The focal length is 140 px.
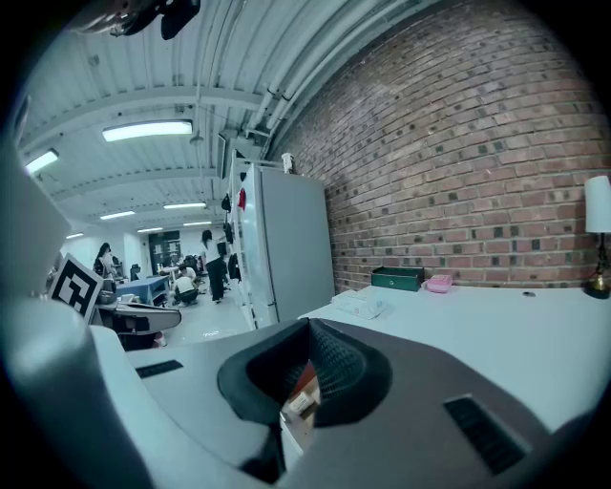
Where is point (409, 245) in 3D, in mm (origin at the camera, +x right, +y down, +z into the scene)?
(566, 5, 707)

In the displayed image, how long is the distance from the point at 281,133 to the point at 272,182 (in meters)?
1.703

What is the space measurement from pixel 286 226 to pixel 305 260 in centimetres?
26.3

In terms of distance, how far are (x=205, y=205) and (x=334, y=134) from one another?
13.322 ft

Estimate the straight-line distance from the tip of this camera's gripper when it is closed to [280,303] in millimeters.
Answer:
842

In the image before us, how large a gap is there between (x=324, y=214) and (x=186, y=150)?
10.171ft

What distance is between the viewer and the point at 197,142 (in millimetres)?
1485

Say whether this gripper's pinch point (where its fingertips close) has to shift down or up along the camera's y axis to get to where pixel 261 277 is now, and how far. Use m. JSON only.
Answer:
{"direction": "down", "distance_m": 0.149}

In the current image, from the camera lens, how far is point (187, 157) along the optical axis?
219.6 cm

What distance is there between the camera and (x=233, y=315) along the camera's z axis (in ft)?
7.024

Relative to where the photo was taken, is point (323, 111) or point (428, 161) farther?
point (323, 111)

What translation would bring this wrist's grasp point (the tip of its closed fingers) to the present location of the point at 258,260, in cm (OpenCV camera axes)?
(-30.0, 4.2, 75.4)

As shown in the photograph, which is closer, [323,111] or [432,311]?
[432,311]

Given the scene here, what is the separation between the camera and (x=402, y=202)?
0.714 meters

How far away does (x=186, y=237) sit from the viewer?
131.35 inches

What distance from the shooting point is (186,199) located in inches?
140.06

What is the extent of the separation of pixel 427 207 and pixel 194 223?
478.6 centimetres

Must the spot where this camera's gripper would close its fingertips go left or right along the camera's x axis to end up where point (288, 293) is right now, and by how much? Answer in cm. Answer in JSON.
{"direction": "left", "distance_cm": 11.7}

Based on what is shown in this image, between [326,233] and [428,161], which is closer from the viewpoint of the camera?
[428,161]

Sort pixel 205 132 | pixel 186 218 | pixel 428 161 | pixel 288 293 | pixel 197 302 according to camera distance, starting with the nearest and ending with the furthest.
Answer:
pixel 428 161 < pixel 288 293 < pixel 205 132 < pixel 197 302 < pixel 186 218

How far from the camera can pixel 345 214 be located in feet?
3.540

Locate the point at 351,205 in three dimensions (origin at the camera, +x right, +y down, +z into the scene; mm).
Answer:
(326, -290, 1018)

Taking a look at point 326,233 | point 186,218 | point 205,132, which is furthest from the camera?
point 186,218

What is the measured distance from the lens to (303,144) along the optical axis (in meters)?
1.451

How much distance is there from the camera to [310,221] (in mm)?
1043

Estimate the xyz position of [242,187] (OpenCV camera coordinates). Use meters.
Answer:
(-0.504, -0.447, 1.020)

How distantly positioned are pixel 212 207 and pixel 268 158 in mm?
2551
